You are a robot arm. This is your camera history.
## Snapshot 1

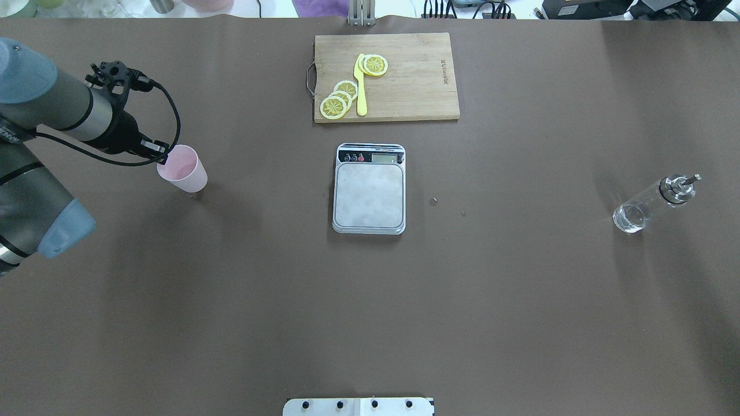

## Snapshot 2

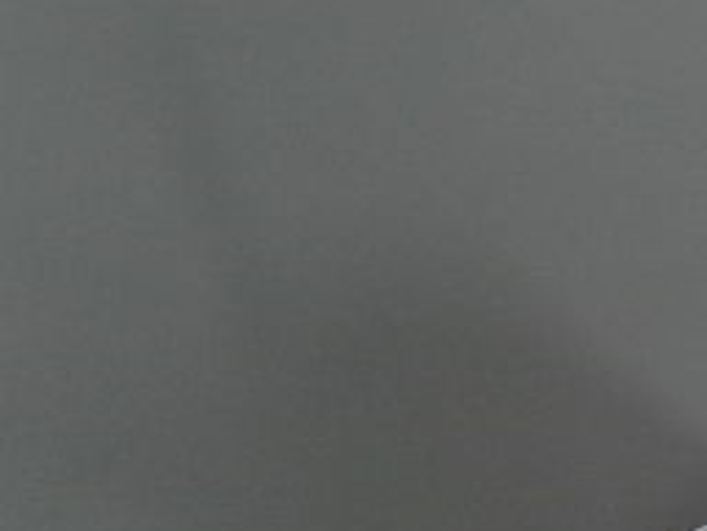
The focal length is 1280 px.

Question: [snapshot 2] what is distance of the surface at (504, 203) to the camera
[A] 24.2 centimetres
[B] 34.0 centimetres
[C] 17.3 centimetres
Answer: A

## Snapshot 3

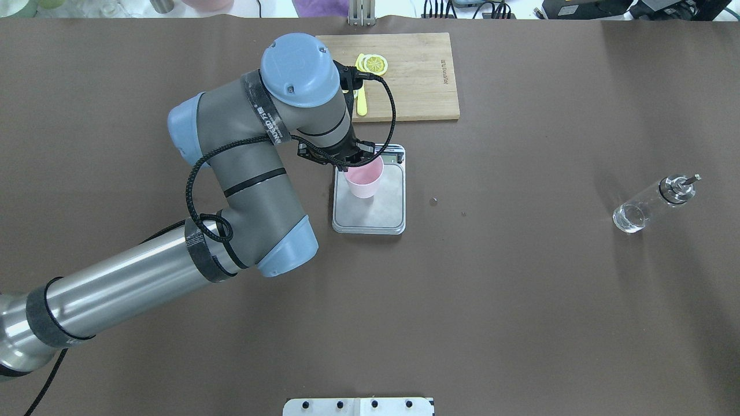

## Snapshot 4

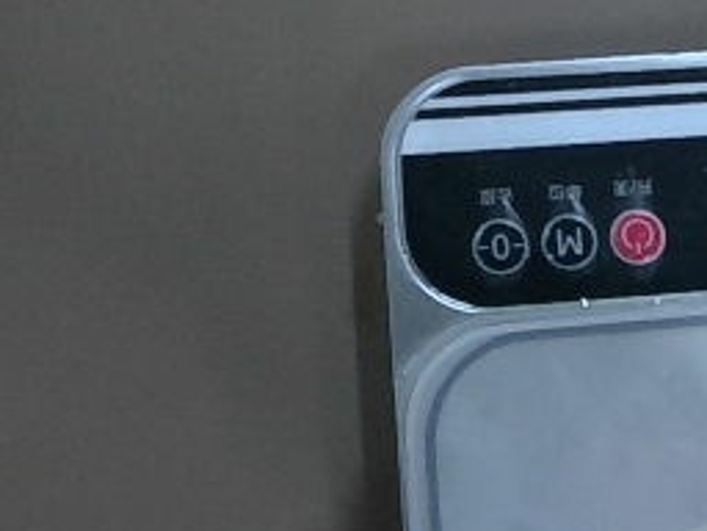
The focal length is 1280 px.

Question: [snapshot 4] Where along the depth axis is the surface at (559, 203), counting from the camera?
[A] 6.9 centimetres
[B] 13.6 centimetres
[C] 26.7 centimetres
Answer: C

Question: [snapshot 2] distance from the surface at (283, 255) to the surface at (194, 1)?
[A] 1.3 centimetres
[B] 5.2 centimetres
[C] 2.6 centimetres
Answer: B

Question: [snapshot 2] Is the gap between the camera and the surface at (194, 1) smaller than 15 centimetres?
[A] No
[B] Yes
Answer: A

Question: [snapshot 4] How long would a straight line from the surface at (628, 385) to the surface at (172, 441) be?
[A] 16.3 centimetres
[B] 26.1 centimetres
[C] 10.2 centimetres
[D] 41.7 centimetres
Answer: C

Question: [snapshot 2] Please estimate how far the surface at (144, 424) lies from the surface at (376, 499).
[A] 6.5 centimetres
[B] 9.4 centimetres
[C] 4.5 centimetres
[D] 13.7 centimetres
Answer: C

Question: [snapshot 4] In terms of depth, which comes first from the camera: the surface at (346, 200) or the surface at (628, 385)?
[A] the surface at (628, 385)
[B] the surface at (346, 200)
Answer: A

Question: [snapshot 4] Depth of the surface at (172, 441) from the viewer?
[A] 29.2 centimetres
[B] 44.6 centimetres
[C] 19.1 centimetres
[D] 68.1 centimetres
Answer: A

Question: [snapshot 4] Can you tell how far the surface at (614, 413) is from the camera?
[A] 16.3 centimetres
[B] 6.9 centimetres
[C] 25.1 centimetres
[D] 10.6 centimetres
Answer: C

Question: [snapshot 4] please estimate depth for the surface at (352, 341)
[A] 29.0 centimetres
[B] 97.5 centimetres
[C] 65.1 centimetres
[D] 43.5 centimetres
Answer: A

